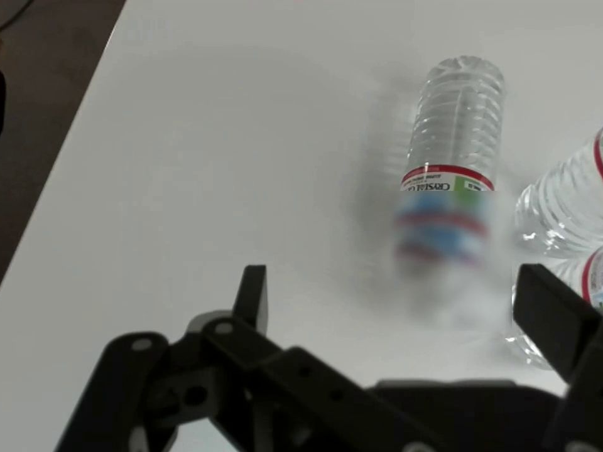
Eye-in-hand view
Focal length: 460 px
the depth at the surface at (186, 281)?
32.4 centimetres
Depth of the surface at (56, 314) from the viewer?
30.8 centimetres
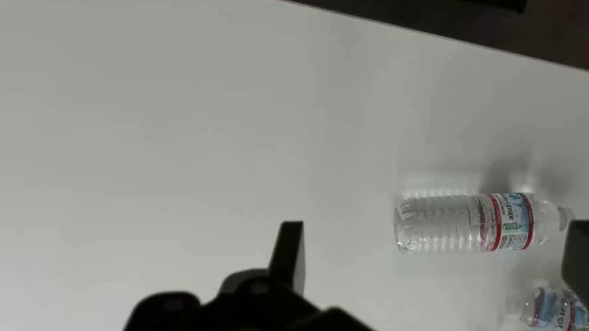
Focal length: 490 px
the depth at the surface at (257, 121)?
53.3 centimetres
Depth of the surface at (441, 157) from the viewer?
53.9 centimetres
